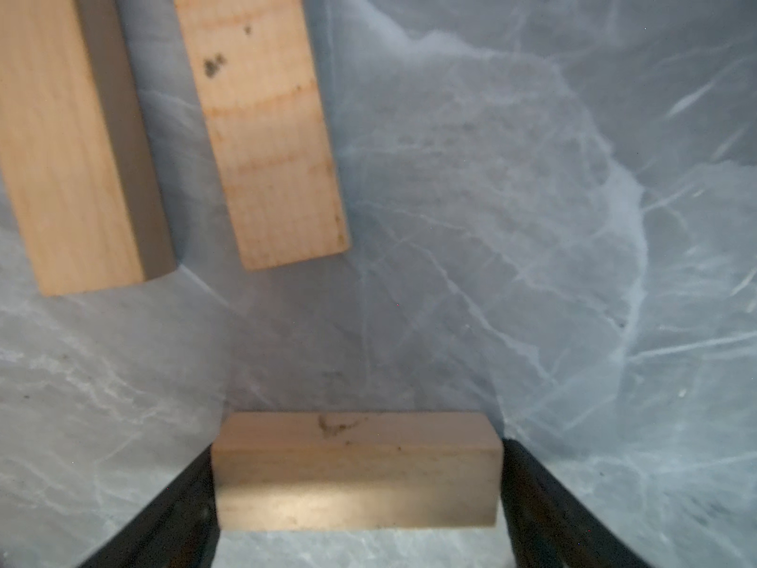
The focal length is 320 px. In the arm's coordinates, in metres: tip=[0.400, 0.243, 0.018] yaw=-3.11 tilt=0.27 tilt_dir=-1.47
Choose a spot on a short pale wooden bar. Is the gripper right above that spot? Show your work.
Short pale wooden bar: at (355, 435)
Going straight down, the gripper lands at: (360, 457)
Offset right in the image ~ -0.001 m
Offset up in the image ~ 0.012 m
Image right, in the arm's axes = (cos(yaw), sin(yaw)) = (cos(-3.11), sin(-3.11)) = (-1.000, -0.032)
Image up, in the arm's axes = (-sin(yaw), cos(yaw)) = (0.032, -1.000)
Move = offset right * image right + offset up * image up = -0.001 * (-1.000, -0.032) + 0.012 * (0.032, -1.000) = (0.001, -0.012) m
Goal = tip + move = (0.400, 0.243) + (0.001, -0.012) = (0.401, 0.231) m
Length of the move = sqrt(0.001**2 + (-0.012)**2) = 0.012 m
Lined up (within 0.02 m)? 0.012 < 0.02, so yes
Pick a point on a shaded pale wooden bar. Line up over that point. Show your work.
Shaded pale wooden bar: at (62, 147)
Going straight down, the gripper lands at: (360, 457)
Offset right in the image ~ -0.061 m
Offset up in the image ~ 0.079 m
Image right, in the arm's axes = (cos(yaw), sin(yaw)) = (cos(-3.11), sin(-3.11)) = (-1.000, -0.032)
Image up, in the arm's axes = (-sin(yaw), cos(yaw)) = (0.032, -1.000)
Move = offset right * image right + offset up * image up = -0.061 * (-1.000, -0.032) + 0.079 * (0.032, -1.000) = (0.064, -0.077) m
Goal = tip + move = (0.400, 0.243) + (0.064, -0.077) = (0.464, 0.166) m
Length of the move = sqrt(0.064**2 + (-0.077)**2) = 0.100 m
Lined up before moving (within 0.02 m)? 0.100 >= 0.02, so no
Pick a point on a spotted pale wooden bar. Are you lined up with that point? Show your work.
Spotted pale wooden bar: at (269, 137)
Going straight down, the gripper lands at: (360, 457)
Offset right in the image ~ -0.018 m
Offset up in the image ~ 0.081 m
Image right, in the arm's axes = (cos(yaw), sin(yaw)) = (cos(-3.11), sin(-3.11)) = (-1.000, -0.032)
Image up, in the arm's axes = (-sin(yaw), cos(yaw)) = (0.032, -1.000)
Move = offset right * image right + offset up * image up = -0.018 * (-1.000, -0.032) + 0.081 * (0.032, -1.000) = (0.021, -0.080) m
Goal = tip + move = (0.400, 0.243) + (0.021, -0.080) = (0.421, 0.163) m
Length of the move = sqrt(0.021**2 + (-0.080)**2) = 0.083 m
Lined up (within 0.02 m)? 0.083 >= 0.02, so no
